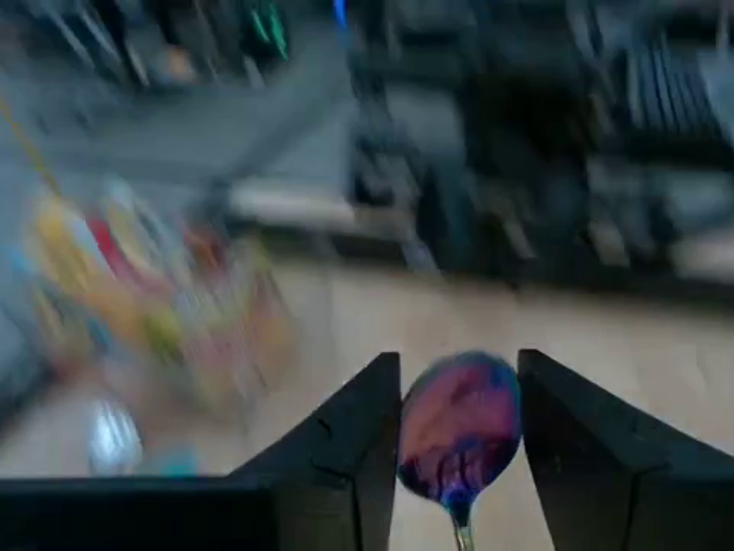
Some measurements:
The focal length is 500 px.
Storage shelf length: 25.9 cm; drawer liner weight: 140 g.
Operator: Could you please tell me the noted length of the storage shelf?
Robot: The storage shelf's noted length is 25.9 cm.
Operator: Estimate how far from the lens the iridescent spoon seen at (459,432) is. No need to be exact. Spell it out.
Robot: Ten centimetres
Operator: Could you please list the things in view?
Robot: Black gripper jaws, a shiny purple-blue spoon, a pale tabletop, a blurry colourful cluster, a small silvery object, dark background clutter
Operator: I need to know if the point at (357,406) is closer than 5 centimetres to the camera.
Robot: No
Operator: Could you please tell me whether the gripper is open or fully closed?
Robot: The gripper is partly open, with a gap between its two jaws.
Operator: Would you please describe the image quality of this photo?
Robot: Dim, with heavy motion blur in the background
